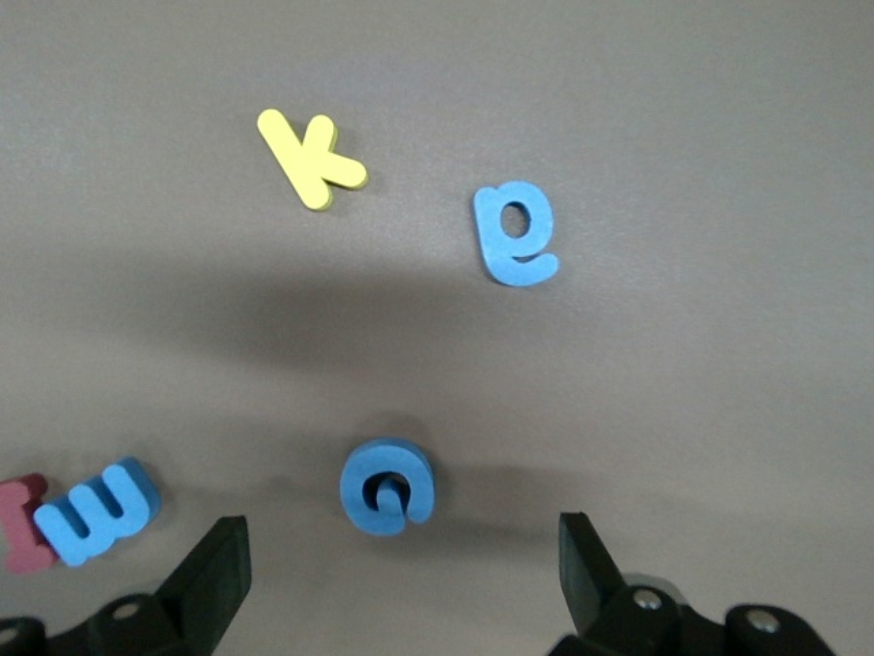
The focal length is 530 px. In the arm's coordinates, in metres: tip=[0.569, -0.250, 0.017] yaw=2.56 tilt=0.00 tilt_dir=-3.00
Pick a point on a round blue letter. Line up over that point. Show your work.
Round blue letter: pixel (388, 487)
Where the gripper would land: (407, 503)
Error right in the image ≈ -0.006 m
Error up in the image ≈ 0.005 m
Image right, in the arm's axes = (cos(yaw), sin(yaw)) = (cos(2.56), sin(2.56)) = (-0.836, 0.549)
Image up, in the arm's axes = (-sin(yaw), cos(yaw)) = (-0.549, -0.836)
Move = error right * image right + error up * image up = -0.006 * (-0.836, 0.549) + 0.005 * (-0.549, -0.836) = (0.002, -0.007) m
Goal = tip + move = (0.569, -0.250) + (0.002, -0.007) = (0.571, -0.257) m
Length of the move = sqrt(0.002^2 + (-0.007)^2) = 0.007 m
Lined up before moving (within 0.02 m)? 0.007 < 0.02, so yes
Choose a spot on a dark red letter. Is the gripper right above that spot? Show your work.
Dark red letter: pixel (21, 524)
Where the gripper would land: (407, 503)
Error right in the image ≈ -0.130 m
Error up in the image ≈ -0.006 m
Image right, in the arm's axes = (cos(yaw), sin(yaw)) = (cos(2.56), sin(2.56)) = (-0.836, 0.549)
Image up, in the arm's axes = (-sin(yaw), cos(yaw)) = (-0.549, -0.836)
Move = error right * image right + error up * image up = -0.130 * (-0.836, 0.549) + (-0.006) * (-0.549, -0.836) = (0.112, -0.066) m
Goal = tip + move = (0.569, -0.250) + (0.112, -0.066) = (0.681, -0.316) m
Length of the move = sqrt(0.112^2 + (-0.066)^2) = 0.130 m
Lined up (within 0.02 m)? 0.130 >= 0.02, so no
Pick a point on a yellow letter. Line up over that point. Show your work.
Yellow letter: pixel (312, 159)
Where the gripper would land: (407, 503)
Error right in the image ≈ -0.026 m
Error up in the image ≈ 0.112 m
Image right, in the arm's axes = (cos(yaw), sin(yaw)) = (cos(2.56), sin(2.56)) = (-0.836, 0.549)
Image up, in the arm's axes = (-sin(yaw), cos(yaw)) = (-0.549, -0.836)
Move = error right * image right + error up * image up = -0.026 * (-0.836, 0.549) + 0.112 * (-0.549, -0.836) = (-0.040, -0.108) m
Goal = tip + move = (0.569, -0.250) + (-0.040, -0.108) = (0.529, -0.358) m
Length of the move = sqrt((-0.040)^2 + (-0.108)^2) = 0.115 m
Lined up before moving (within 0.02 m)? 0.115 >= 0.02, so no
